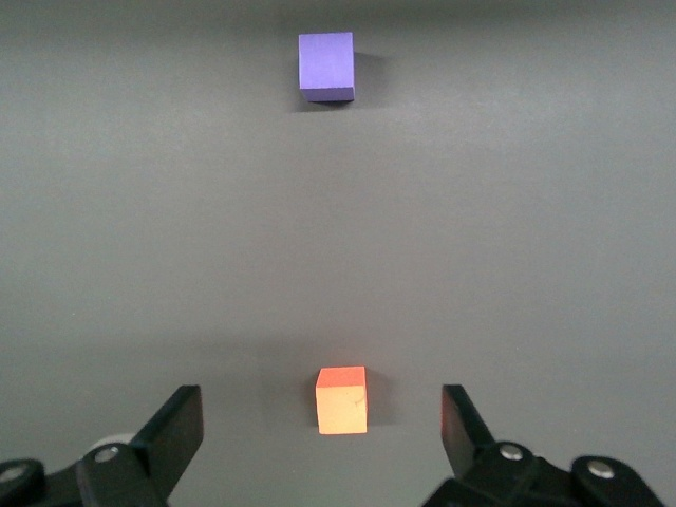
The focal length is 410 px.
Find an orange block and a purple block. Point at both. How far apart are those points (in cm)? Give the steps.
Orange block: pixel (341, 386), depth: about 50.8 cm
Purple block: pixel (324, 53), depth: about 45.5 cm
Offset in the image plane: about 38.9 cm
Depth offset = 50.8 - 45.5 = 5.3 cm
Distance = sqrt(offset in the image plane^2 + depth offset^2) = sqrt(38.9^2 + 5.3^2) = 39.3 cm
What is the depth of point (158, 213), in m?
0.550
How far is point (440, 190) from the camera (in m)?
0.524
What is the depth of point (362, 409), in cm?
50.5
